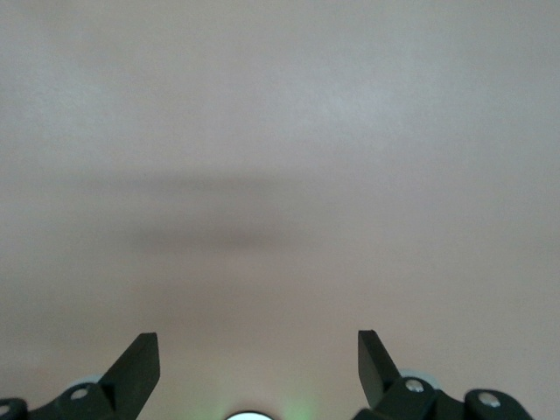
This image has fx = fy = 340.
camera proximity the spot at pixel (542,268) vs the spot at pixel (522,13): The spot at pixel (522,13).
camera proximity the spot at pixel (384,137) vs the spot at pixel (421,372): The spot at pixel (384,137).
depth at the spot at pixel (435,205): 60 cm.
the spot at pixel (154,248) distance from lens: 63 cm.
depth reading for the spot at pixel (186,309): 66 cm.
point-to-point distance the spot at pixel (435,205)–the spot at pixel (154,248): 52 cm.
